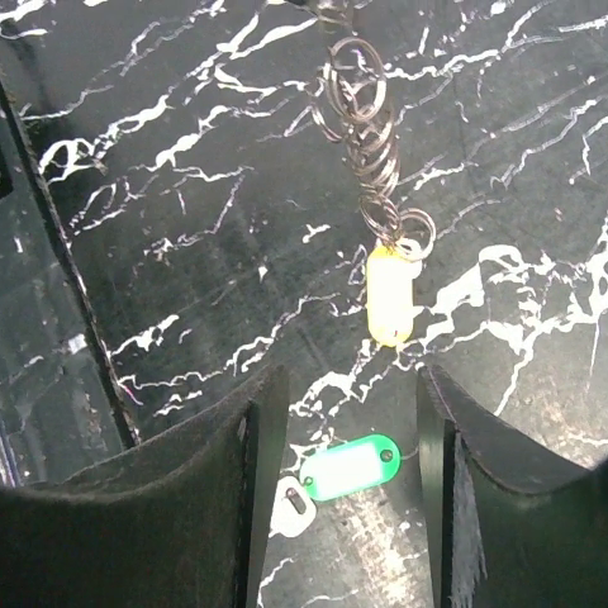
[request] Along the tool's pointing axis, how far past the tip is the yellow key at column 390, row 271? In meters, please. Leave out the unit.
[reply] 0.105
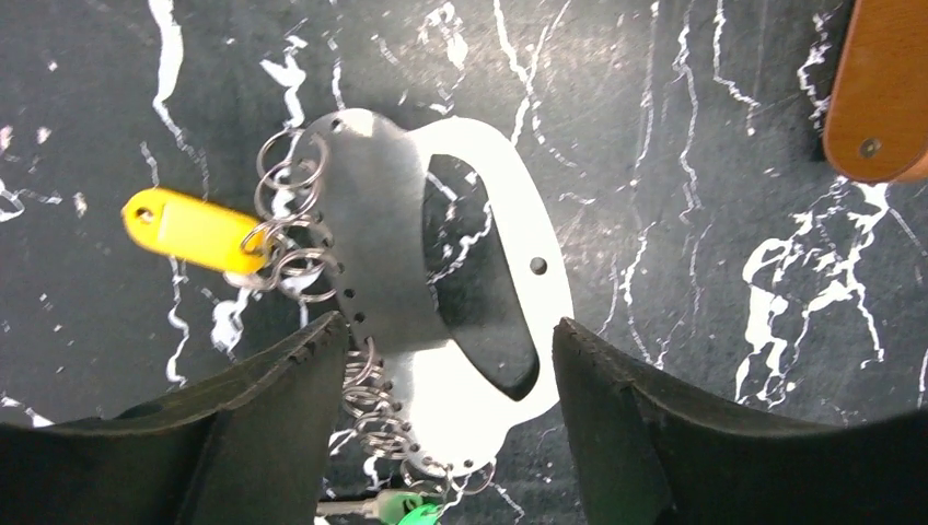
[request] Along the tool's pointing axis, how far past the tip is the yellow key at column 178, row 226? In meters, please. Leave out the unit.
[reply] 0.031
